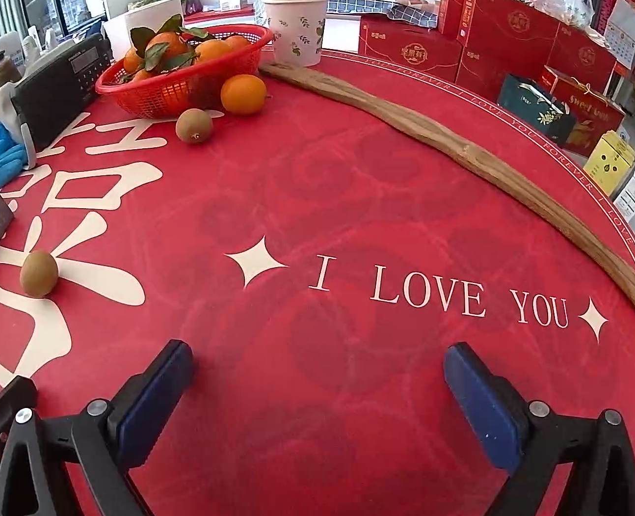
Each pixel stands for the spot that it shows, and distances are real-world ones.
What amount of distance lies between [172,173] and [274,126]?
0.080 m

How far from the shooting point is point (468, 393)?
0.283 ft

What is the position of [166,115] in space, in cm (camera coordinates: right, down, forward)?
(-12.7, -12.0, 21.2)

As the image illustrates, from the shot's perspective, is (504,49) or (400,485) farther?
(504,49)

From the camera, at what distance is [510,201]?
16.7cm

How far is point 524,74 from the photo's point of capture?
0.881 meters

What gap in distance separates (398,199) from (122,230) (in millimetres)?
162

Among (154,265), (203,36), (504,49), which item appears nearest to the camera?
(154,265)

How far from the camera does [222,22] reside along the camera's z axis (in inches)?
46.23

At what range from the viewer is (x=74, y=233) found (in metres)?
0.151

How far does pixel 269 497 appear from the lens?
0.272 feet

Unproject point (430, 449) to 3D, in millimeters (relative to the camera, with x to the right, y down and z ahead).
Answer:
(43, 73, 92)

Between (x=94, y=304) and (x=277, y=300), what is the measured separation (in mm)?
98

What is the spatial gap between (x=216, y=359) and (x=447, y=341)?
0.316ft

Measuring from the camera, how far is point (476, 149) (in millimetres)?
184

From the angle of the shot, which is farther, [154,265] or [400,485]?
[154,265]

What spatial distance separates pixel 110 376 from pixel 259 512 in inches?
3.36

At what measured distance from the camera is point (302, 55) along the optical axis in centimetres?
26.6

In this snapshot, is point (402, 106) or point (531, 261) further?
point (402, 106)

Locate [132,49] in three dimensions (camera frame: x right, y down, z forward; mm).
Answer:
(-185, -208, 207)

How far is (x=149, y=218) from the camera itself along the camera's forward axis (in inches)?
6.13

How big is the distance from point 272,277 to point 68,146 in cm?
27.6

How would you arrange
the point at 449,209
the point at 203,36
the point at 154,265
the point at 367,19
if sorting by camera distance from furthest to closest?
the point at 367,19, the point at 203,36, the point at 449,209, the point at 154,265
